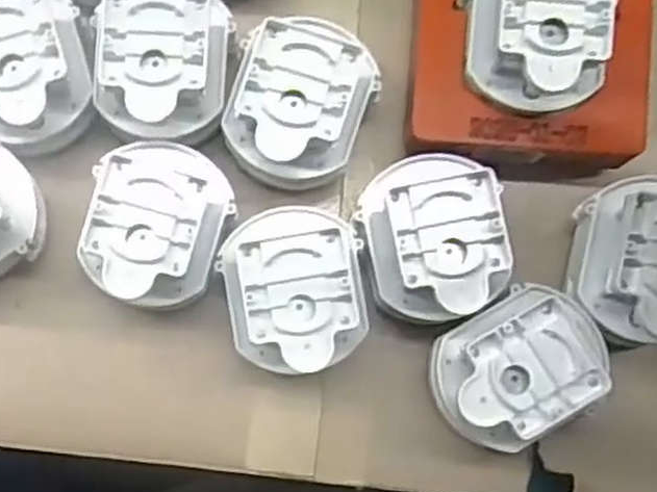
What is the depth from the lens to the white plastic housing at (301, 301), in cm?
35.1
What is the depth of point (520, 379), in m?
0.321
